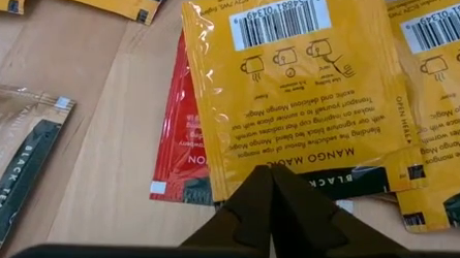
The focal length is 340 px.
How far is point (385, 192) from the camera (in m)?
0.103
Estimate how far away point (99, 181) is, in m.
0.111
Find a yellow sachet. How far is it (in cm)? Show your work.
Pixel: (299, 77)
Opposite edges: (198, 103), (399, 66)
Apparent size = √((399 − 198)² + (103 − 66)²) = 204 px
Real size ≈ 6.4 cm
Depth = focal length × real size / apparent size = 340 × 6.4 / 204 = 10.7 cm
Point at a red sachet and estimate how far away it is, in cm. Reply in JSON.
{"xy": [180, 184], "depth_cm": 11.0}
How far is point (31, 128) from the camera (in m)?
0.118
